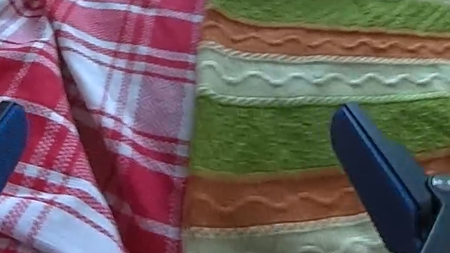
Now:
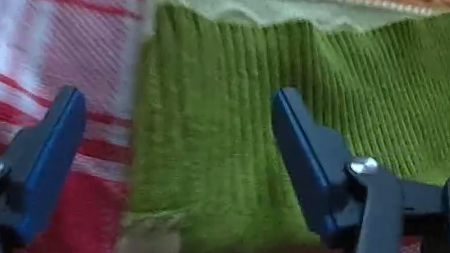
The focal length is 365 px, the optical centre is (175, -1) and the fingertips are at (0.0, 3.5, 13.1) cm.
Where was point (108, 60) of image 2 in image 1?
[176, 108]
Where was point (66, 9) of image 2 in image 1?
[149, 79]
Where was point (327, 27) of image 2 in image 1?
[320, 79]
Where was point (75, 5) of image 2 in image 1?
[155, 77]
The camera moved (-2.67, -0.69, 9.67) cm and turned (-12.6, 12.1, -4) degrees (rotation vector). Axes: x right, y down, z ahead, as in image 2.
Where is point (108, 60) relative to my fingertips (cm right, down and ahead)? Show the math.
In image 1: (176, 108)
Lens distortion: too large to triangulate
Estimated depth ≈ 14.0 cm
Right of the camera = (x − centre x) × depth / focal length = (108 − 175) × 14.0 / 365 = -2.6 cm
Down from the camera = (y − centre y) × depth / focal length = (60 − (-1)) × 14.0 / 365 = 2.3 cm
From the fingertips = (right, down, depth) − fingertips = (-2.6, 2.3, 14.0) − (0.0, 3.5, 13.1) = (-2.6, -1.2, 0.9) cm
Between the fingers? maybe
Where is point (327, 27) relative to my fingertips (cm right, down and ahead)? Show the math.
In image 1: (320, 79)
Lens distortion: large, but it mostly cancels out here
Without the rotation = (320, 79) rotated by (12.6, -12.1, 4) degrees = (231, 2)
Parallax in x = 231 − 327 = -96 px
Pixels from centre = 231 − 175 = 56 px
Depth = (focal length × move right − pixels from centre × move ahead) / parallax = (365 × (-2.67) − 56 × 9.67) / (-96) = (-974.55 − 541.52) / (-96) = -1516.07 / (-96) = 15.8 cm
Right of the camera ≈ 7.0 cm
Down from the camera ≈ 1.3 cm
From the fingertips = (right, down, depth) − fingertips = (7.0, 1.3, 15.8) − (0.0, 3.5, 13.1) = (7.0, -2.2, 2.7) cm
Between the fingers? no
